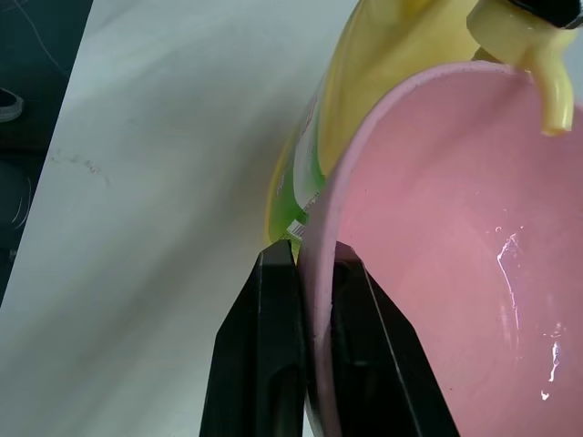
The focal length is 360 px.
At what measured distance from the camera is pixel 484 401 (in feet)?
0.457

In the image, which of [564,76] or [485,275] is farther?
[485,275]

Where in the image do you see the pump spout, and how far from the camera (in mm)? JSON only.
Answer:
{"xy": [551, 101], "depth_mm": 100}

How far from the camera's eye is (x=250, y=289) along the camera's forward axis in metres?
0.071

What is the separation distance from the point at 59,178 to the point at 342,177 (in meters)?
0.246

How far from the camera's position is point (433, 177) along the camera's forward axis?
0.450 feet

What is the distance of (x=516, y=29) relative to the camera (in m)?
0.099

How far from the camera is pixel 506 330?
5.90 inches

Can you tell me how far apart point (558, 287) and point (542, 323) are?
0.017 m

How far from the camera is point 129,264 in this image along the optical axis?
24.5cm

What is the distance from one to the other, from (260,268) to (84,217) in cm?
21.8

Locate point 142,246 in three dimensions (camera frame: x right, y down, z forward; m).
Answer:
(-0.101, 0.020, 0.251)

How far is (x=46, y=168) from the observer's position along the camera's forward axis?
24.8 centimetres

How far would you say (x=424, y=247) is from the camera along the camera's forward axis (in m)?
0.143

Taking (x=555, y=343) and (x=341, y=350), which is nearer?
(x=341, y=350)

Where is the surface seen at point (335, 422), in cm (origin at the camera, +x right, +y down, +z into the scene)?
(0.8, 3.5, 6.2)

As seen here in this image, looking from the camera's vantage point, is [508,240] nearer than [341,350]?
No
